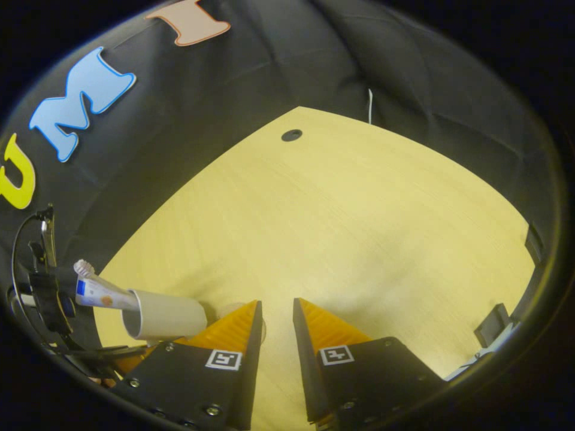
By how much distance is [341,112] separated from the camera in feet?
2.00

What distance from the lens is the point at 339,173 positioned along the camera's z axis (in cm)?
32.4

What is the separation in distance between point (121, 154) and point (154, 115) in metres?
0.15

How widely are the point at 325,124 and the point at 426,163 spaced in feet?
0.86

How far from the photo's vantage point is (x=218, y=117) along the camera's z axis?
45.4cm

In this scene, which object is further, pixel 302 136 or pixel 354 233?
pixel 302 136

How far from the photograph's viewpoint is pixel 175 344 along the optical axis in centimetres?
6.2

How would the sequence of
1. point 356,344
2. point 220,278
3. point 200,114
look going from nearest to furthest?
1. point 356,344
2. point 220,278
3. point 200,114

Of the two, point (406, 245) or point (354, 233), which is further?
point (354, 233)

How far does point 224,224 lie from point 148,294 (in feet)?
0.71

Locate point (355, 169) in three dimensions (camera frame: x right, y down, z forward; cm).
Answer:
(11.6, -9.1, 31.5)

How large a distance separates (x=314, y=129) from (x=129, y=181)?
0.53 m

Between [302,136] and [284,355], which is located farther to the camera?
[302,136]

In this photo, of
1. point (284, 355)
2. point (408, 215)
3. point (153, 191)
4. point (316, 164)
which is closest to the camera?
point (284, 355)

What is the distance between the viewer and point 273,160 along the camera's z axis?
0.42 m

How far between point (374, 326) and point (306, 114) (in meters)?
0.57

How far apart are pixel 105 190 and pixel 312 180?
58.5cm

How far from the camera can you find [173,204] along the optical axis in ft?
1.65

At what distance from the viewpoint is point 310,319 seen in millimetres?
107

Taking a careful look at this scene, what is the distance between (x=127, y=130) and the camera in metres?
0.33

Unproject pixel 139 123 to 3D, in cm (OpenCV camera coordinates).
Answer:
(-35.6, -28.3, 34.1)

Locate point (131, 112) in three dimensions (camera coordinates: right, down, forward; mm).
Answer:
(-367, -308, 306)

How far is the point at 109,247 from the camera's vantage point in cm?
51.9
